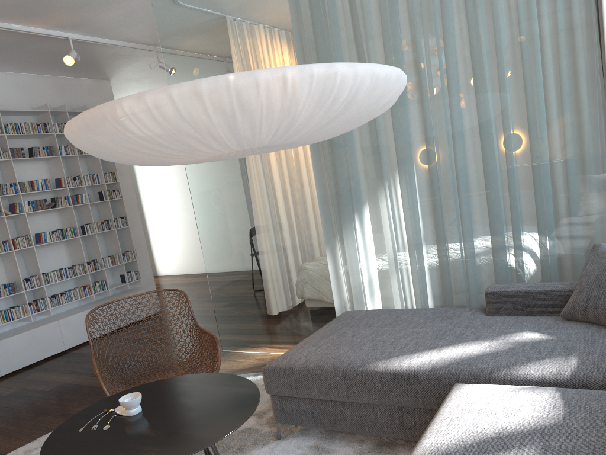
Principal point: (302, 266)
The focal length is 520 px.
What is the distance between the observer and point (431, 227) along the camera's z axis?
3203mm

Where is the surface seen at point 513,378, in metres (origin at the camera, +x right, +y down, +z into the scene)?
(0.81, 0.43, 2.02)

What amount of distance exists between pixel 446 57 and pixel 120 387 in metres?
2.76

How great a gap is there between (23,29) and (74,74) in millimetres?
1707

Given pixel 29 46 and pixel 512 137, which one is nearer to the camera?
pixel 512 137

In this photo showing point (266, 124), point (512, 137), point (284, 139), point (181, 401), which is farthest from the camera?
point (512, 137)

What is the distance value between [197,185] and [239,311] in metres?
1.05

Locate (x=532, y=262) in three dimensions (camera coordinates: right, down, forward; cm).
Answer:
(129, -2, 295)

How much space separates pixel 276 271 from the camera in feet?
12.7

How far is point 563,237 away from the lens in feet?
9.32

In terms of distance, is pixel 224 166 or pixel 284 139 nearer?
pixel 284 139

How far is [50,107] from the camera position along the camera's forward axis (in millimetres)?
5556

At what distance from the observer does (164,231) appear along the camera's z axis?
9.02m

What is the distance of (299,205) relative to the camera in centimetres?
365

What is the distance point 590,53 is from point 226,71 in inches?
89.6

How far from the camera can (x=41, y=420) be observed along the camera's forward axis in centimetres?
352

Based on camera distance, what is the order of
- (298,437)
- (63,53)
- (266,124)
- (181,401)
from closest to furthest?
(266,124) < (181,401) < (298,437) < (63,53)

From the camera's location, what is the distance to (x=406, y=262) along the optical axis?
3.34 m

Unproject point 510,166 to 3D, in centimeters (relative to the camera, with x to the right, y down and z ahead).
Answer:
(115, -56, 289)

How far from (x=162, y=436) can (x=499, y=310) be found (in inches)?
70.9

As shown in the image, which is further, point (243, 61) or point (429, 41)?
point (243, 61)

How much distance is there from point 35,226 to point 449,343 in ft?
15.0

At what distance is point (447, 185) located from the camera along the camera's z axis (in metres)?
3.09
